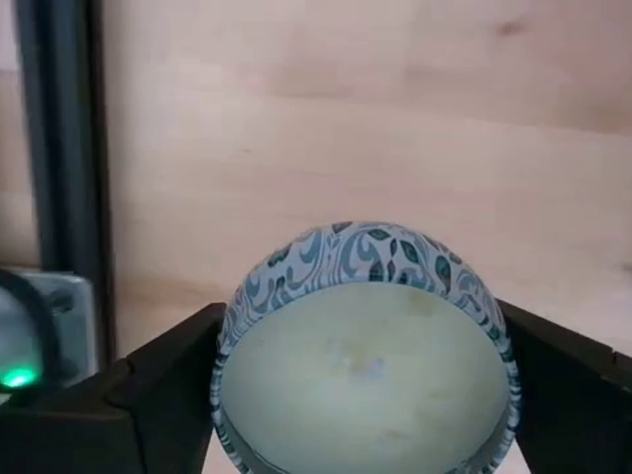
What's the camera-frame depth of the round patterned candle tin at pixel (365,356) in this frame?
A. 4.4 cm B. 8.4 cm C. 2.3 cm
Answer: B
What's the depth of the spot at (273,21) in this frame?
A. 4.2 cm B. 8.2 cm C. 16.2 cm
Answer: C
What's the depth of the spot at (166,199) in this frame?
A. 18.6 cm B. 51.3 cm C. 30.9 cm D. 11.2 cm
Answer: A
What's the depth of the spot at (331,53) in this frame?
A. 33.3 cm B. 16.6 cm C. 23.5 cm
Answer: B
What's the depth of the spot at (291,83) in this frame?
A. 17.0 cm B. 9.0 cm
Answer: A
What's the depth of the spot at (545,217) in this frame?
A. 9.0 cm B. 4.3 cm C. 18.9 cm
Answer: C
